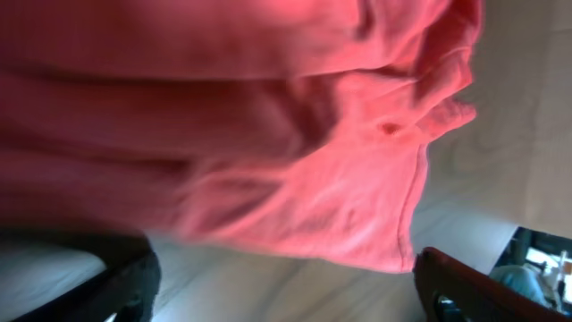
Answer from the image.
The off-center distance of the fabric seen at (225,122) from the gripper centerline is 1 inch to the left.
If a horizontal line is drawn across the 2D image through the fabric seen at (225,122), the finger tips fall below it.
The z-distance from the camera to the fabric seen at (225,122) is 4 inches.
